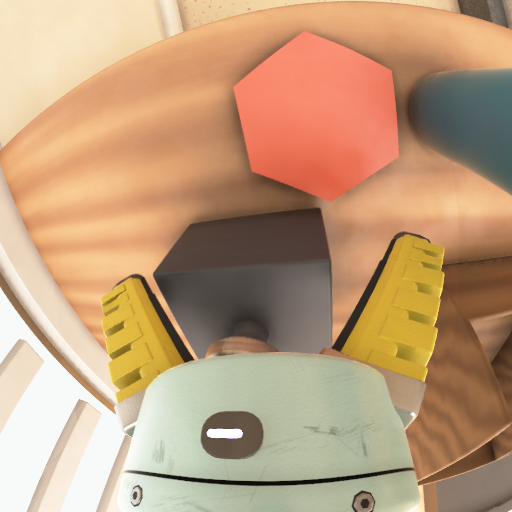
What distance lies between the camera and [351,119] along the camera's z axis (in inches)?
4.41

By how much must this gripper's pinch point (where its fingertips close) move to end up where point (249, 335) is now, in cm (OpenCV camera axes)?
(-0.9, 2.9, 1.0)

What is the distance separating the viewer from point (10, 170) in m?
0.169

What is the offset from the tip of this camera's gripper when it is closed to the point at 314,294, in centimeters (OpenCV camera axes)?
(2.2, 0.7, 0.1)

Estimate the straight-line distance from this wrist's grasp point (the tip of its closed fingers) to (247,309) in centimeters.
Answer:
2.2

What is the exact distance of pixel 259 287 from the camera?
0.121 metres

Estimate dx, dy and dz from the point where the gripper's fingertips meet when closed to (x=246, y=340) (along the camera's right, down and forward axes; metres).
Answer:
(-0.010, 0.026, -0.006)

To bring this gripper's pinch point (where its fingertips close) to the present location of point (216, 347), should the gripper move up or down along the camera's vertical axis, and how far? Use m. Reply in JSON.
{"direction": "down", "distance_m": 0.031}

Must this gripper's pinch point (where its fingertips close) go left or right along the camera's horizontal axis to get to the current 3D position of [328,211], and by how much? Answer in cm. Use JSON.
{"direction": "right", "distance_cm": 4.0}

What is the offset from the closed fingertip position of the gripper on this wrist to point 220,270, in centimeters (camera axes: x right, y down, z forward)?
(-2.2, -0.5, 0.1)

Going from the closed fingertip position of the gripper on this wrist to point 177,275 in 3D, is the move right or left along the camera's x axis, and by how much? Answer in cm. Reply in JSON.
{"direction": "left", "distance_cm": 4.4}

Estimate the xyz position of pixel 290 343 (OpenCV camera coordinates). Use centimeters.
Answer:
(2.0, 5.0, 14.1)

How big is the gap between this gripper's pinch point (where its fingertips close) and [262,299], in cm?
1.2

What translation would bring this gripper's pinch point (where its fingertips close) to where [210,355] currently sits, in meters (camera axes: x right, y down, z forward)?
(-0.026, 0.034, -0.006)

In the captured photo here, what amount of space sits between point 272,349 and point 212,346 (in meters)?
0.028

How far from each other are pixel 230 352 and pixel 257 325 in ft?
0.096

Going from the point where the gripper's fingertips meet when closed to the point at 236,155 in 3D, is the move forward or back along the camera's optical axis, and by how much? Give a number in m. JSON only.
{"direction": "forward", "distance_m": 0.029}

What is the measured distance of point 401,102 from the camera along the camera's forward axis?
11.2 cm

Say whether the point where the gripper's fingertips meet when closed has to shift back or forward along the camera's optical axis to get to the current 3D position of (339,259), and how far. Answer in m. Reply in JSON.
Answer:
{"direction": "forward", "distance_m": 0.058}
